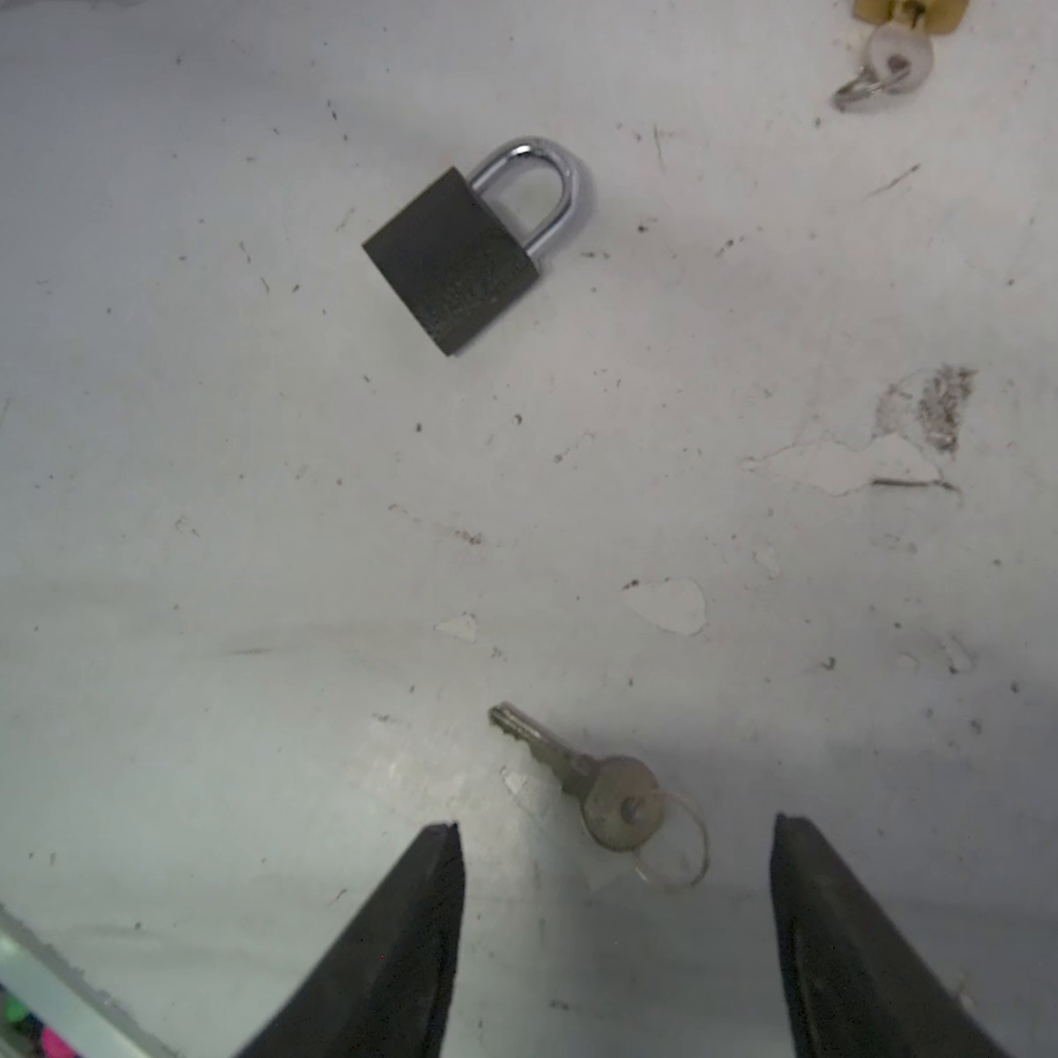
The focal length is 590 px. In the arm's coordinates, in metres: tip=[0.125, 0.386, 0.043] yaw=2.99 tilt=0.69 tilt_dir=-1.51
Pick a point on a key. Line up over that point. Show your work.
Key: pixel (579, 778)
Going straight down, the gripper lands at: (626, 807)
Offset right in the image ≈ -0.010 m
Offset up in the image ≈ 0.006 m
Image right, in the arm's axes = (cos(yaw), sin(yaw)) = (cos(2.99), sin(2.99)) = (-0.989, 0.151)
Image up, in the arm's axes = (-sin(yaw), cos(yaw)) = (-0.151, -0.989)
Move = offset right * image right + offset up * image up = -0.010 * (-0.989, 0.151) + 0.006 * (-0.151, -0.989) = (0.009, -0.007) m
Target = tip + move = (0.125, 0.386) + (0.009, -0.007) = (0.134, 0.379) m
Distance to move = sqrt(0.009^2 + (-0.007)^2) = 0.011 m
Already lined up (within 0.02 m)? 0.011 < 0.02, so yes
